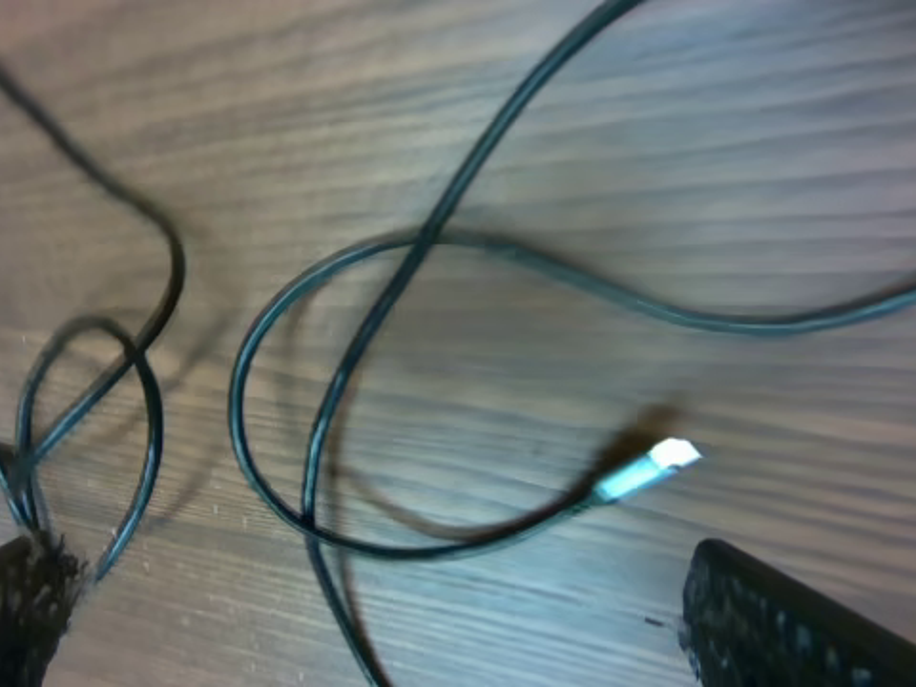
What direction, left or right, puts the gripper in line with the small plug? right
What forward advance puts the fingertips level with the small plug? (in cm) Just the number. 7.8
